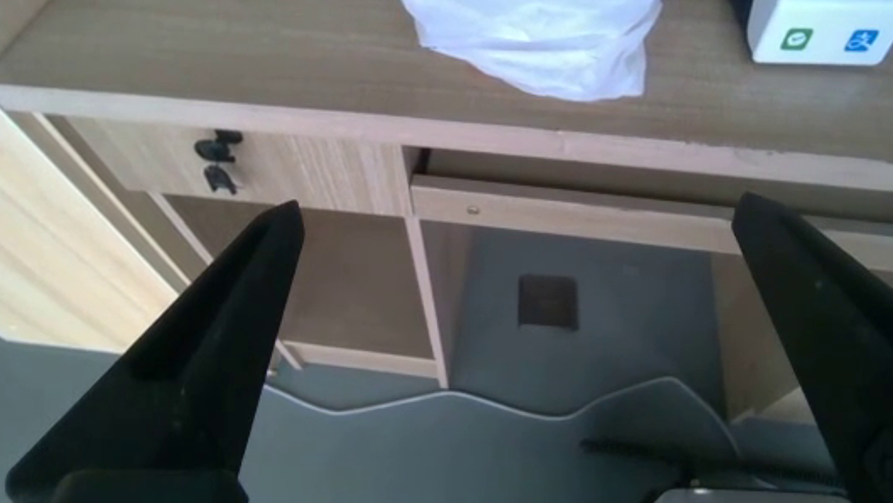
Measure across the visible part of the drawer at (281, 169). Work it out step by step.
True size ≈ 29.6 cm
Opposite edges: (95, 152), (408, 181)
Apparent size = √((408 − 95)² + (181 − 152)²) = 314 px
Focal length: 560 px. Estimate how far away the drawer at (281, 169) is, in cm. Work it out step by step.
Depth = focal length × true size ÷ apparent size = 560 × 29.6 ÷ 314 = 52.8 cm
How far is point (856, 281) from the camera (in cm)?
9.5
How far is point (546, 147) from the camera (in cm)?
39.9
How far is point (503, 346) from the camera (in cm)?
104.1
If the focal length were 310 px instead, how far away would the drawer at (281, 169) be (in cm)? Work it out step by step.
Depth = focal length × true size ÷ apparent size = 310 × 29.6 ÷ 314 = 29.2 cm
